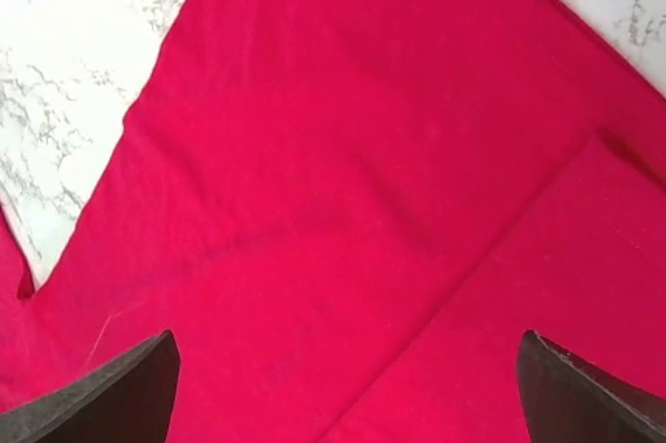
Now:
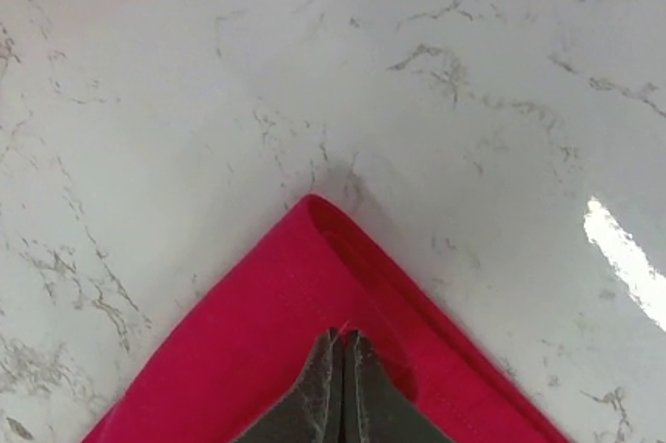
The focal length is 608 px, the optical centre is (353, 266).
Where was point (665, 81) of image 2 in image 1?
out of view
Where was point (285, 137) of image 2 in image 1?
out of view
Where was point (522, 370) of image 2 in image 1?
out of view
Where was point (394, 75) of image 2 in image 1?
out of view
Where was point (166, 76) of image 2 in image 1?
out of view
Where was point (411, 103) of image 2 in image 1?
out of view
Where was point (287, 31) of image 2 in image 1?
out of view
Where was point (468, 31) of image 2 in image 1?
out of view
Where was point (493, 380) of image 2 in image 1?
out of view
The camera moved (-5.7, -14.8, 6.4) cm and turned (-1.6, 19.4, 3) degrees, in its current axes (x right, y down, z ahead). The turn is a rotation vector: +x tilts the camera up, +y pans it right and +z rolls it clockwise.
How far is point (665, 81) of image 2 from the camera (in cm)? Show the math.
In image 1: out of view, so can't triangulate
Estimated depth ≈ 15.1 cm
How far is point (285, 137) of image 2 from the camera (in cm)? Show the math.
In image 1: out of view, so can't triangulate
Estimated depth ≈ 18.1 cm
